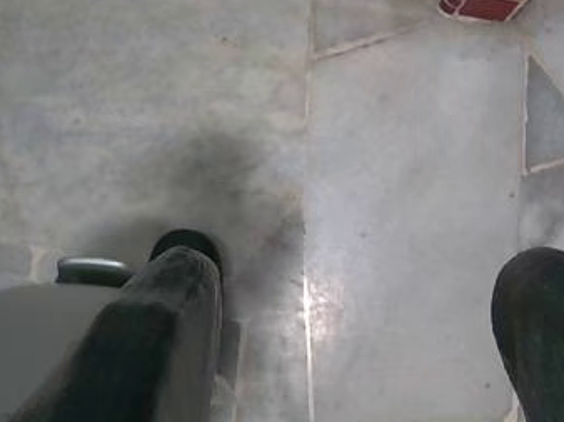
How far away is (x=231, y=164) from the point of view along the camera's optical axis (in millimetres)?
645

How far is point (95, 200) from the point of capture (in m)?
0.641

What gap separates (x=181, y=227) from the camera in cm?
64.0

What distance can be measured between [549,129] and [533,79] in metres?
0.051

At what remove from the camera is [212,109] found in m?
0.648

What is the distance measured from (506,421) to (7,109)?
0.558 metres

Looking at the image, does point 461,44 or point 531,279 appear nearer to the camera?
point 531,279

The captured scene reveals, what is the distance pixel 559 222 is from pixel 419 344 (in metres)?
0.181

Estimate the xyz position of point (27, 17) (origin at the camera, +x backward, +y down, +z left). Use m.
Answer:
(-0.652, -0.182, 0.239)

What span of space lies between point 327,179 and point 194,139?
132mm

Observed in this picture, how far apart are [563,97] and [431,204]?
0.548 feet

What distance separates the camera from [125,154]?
2.114 feet

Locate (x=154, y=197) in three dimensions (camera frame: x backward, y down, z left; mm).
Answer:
(-642, -12, 120)

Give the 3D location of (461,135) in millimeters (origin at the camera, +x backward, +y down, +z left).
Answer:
(-650, -72, -173)

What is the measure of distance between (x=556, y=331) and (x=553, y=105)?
0.630 m

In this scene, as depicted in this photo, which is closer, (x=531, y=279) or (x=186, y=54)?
(x=531, y=279)

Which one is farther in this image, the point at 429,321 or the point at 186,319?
the point at 429,321

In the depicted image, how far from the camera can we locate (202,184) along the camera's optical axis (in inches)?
25.35

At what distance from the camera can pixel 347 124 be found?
2.128 ft

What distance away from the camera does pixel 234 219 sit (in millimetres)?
642

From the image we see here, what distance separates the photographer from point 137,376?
0.065 meters
